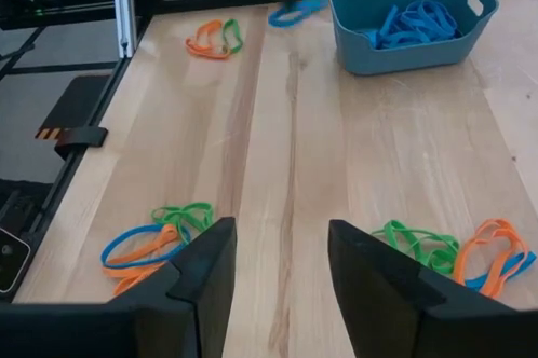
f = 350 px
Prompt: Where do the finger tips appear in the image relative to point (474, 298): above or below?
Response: Above.

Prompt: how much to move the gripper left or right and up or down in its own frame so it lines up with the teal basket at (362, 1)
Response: 0.118 m right, 0.100 m up.

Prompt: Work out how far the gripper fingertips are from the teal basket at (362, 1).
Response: About 0.388 m.

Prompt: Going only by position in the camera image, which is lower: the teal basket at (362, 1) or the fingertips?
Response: The fingertips.

